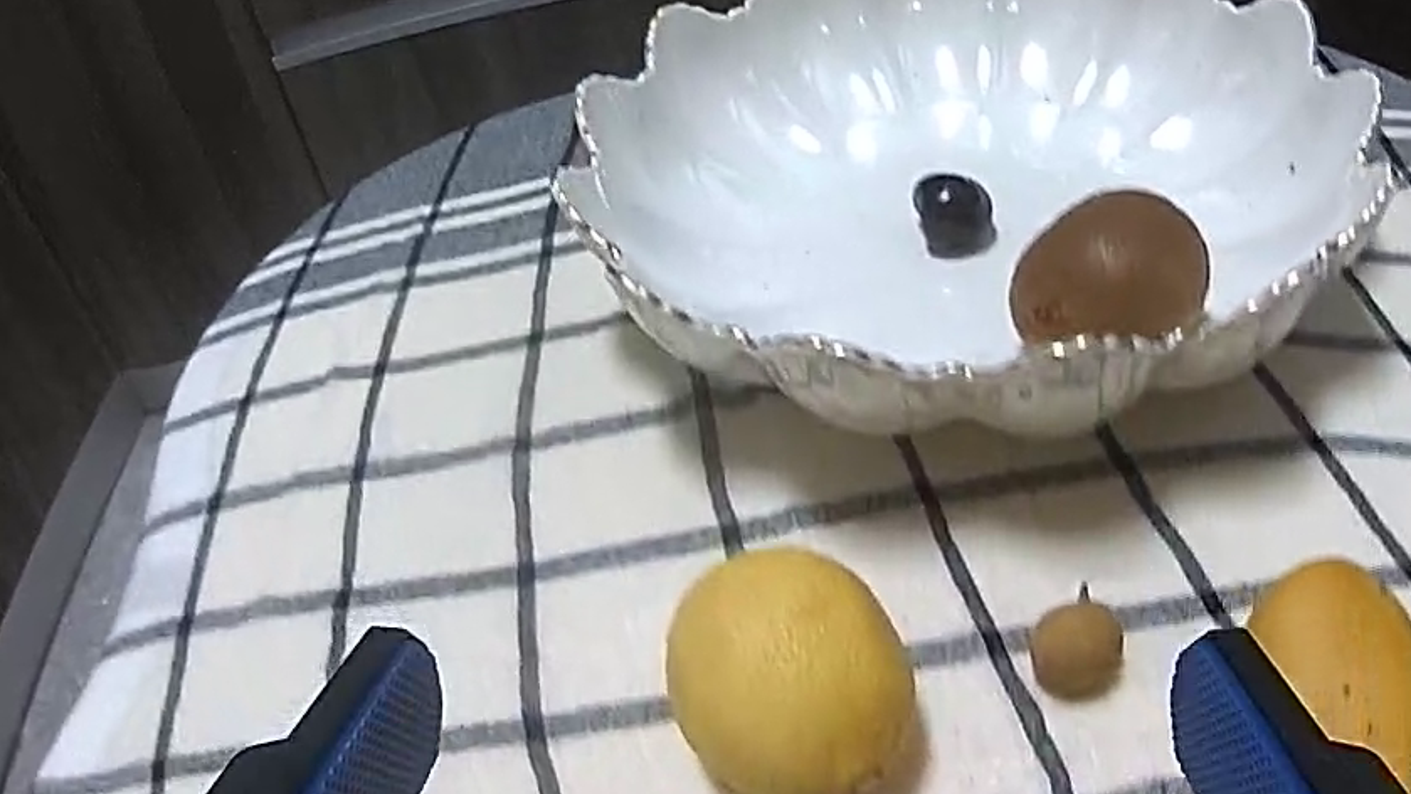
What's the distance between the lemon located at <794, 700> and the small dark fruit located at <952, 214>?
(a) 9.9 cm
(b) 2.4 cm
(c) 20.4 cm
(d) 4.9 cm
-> c
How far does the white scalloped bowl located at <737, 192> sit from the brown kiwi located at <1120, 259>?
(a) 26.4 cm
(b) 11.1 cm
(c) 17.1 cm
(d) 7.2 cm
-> c
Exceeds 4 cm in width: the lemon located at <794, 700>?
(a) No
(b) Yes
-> b
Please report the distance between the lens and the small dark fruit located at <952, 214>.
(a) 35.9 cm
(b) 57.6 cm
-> a
